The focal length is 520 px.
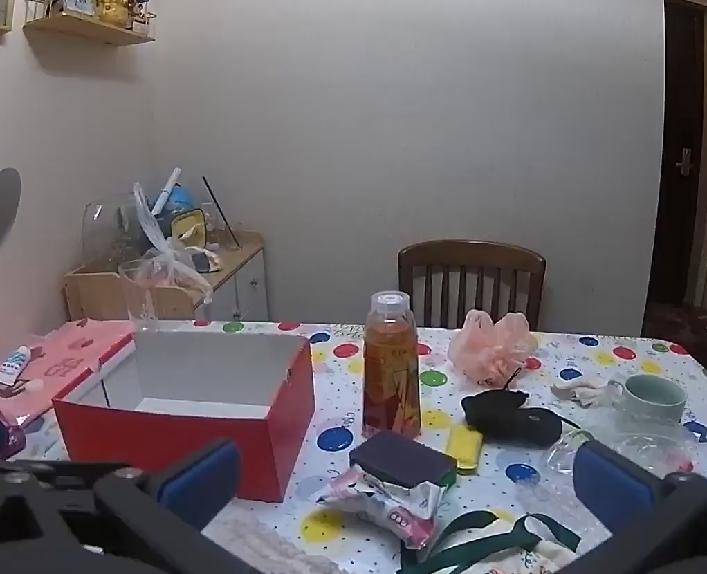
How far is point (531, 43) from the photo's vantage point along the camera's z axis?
135.2cm

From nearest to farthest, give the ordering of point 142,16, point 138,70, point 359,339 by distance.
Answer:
point 359,339 → point 142,16 → point 138,70

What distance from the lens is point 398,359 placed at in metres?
0.573

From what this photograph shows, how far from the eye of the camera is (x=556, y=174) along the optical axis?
1.456 m

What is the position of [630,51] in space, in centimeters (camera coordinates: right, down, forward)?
(82.7, -75.0, 130.8)

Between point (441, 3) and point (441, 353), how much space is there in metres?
1.084

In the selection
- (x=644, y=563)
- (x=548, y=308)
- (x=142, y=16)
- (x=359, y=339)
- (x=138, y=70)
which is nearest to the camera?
(x=644, y=563)

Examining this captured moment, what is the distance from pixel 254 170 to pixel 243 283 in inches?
14.87

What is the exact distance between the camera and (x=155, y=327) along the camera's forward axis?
0.974m

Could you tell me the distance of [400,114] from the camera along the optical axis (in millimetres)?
1463

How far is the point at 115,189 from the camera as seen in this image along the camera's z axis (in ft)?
4.281

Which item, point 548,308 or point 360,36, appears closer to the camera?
point 360,36

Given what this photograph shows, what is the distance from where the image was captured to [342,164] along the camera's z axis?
1526 millimetres

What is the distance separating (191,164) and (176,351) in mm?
1024

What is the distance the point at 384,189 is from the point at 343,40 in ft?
1.565

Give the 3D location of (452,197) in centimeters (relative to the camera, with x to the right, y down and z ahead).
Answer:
(29.4, -27.1, 151.6)

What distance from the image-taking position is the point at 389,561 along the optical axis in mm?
421

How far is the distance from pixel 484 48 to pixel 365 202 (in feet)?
1.944

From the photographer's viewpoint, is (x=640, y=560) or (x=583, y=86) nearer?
(x=640, y=560)

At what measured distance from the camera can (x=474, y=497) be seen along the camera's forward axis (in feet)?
1.641

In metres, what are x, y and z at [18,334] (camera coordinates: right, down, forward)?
(-0.707, 0.084, 0.913)

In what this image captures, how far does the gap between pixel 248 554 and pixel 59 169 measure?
100.4 centimetres

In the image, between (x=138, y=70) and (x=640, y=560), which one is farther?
(x=138, y=70)
